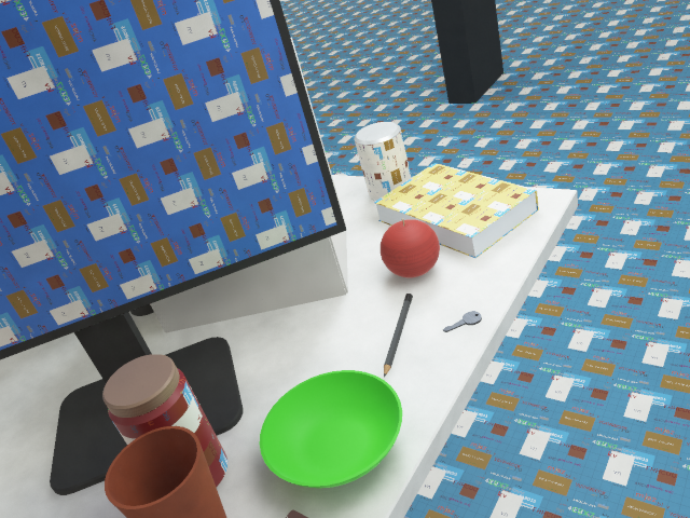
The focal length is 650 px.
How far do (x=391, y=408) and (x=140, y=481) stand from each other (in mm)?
245

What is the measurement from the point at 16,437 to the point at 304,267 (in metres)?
0.408

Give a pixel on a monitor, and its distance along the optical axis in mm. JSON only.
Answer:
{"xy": [88, 186], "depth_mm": 624}

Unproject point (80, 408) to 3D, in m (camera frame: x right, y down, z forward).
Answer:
(-0.323, 0.182, 0.794)

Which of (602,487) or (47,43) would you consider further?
(602,487)

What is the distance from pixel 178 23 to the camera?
577 millimetres

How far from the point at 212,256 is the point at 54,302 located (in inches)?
6.58

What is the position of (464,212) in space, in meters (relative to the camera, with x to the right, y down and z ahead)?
(0.165, -0.065, 0.901)

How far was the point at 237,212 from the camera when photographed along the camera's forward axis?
0.679 metres

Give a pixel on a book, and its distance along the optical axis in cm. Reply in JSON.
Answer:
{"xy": [459, 207], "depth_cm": 91.3}

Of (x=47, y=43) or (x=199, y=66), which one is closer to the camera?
(x=47, y=43)

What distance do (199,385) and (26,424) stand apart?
0.768 ft

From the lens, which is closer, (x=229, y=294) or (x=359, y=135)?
(x=229, y=294)

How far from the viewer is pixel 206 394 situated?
0.757 m

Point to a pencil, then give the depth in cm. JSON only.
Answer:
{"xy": [397, 334], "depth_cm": 76.3}

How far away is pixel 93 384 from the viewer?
82.7cm

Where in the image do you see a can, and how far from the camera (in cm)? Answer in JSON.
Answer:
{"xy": [382, 158], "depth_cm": 99.8}

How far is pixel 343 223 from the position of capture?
2.367ft

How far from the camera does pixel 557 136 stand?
259.2cm

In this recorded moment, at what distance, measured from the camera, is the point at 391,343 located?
29.57 inches

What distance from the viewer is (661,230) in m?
1.940
